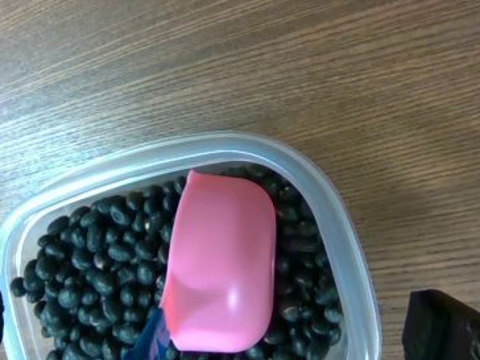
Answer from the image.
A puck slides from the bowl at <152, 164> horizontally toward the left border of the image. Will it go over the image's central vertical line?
No.
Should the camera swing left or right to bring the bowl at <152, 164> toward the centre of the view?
Left.
